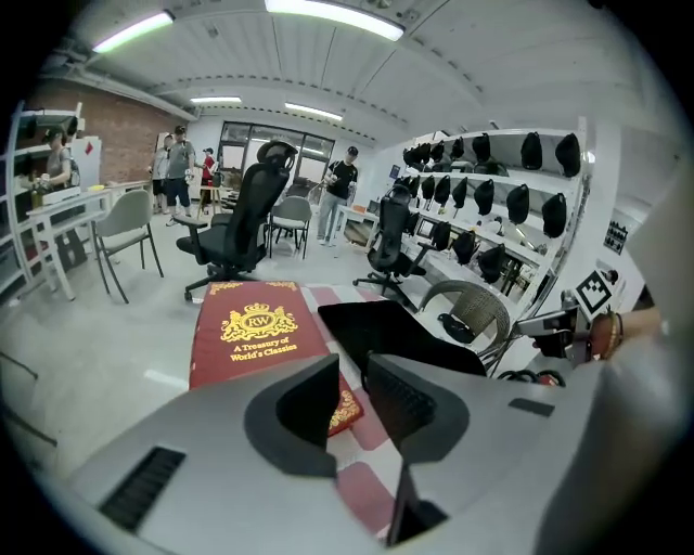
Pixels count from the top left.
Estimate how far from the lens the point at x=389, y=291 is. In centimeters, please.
197.6 centimeters
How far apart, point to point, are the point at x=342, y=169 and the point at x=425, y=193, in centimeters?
149.7 centimeters
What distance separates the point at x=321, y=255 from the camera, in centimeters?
246.1 centimeters
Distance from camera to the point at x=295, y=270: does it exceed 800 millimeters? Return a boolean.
True
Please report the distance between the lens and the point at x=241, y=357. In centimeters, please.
16.3 centimeters
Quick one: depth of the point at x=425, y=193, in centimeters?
151.2 centimeters
